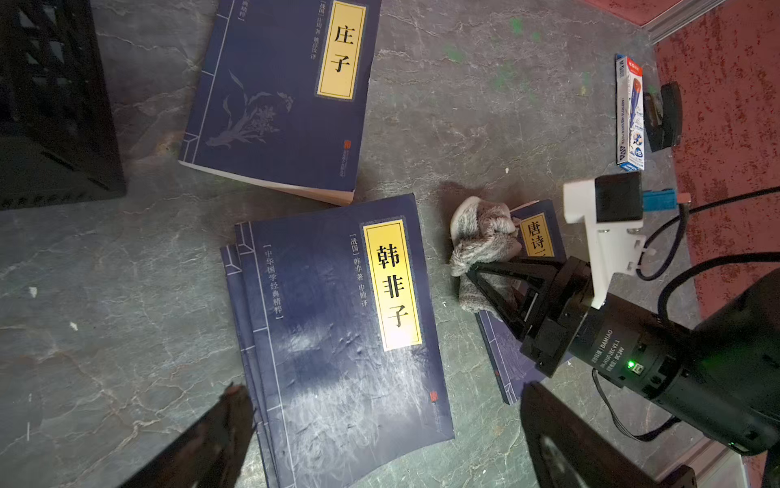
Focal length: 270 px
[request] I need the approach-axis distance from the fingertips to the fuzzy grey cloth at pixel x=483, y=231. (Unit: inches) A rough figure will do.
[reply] 7 in
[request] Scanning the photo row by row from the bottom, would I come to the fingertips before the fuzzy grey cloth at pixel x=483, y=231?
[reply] Yes
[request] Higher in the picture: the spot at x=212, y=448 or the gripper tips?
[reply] The gripper tips
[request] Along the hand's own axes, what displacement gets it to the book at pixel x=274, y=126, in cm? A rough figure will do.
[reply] 9 cm to the left, then 7 cm up, then 18 cm forward
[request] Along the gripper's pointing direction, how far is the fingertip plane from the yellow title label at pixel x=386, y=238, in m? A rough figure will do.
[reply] 0.12 m
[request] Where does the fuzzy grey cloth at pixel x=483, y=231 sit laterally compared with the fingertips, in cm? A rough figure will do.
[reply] 9 cm to the right
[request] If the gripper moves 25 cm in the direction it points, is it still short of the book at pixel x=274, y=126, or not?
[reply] No
